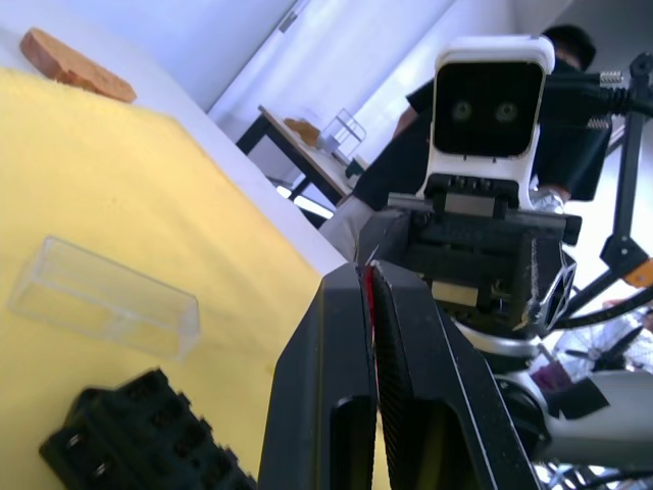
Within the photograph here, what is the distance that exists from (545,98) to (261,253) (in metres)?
0.337

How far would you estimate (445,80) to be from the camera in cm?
16.9

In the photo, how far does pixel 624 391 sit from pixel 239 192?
18.47 inches

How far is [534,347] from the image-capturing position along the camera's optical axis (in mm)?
307

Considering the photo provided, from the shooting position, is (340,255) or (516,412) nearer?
(516,412)

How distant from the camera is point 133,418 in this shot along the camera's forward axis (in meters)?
0.150

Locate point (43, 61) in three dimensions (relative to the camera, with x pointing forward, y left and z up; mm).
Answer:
(409, 296, 188)

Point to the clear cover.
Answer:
(102, 296)

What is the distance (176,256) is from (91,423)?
0.587 feet

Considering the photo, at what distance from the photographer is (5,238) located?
0.201 meters

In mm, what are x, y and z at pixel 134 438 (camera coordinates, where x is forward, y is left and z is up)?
(146, 72, -73)

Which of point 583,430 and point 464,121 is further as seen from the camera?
point 583,430

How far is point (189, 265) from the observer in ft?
1.045

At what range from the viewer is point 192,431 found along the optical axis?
16.4 cm

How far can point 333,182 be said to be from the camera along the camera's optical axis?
1.400 m

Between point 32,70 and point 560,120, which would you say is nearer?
point 560,120

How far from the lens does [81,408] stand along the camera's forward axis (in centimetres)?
15.3

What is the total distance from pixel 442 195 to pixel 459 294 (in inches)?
1.79
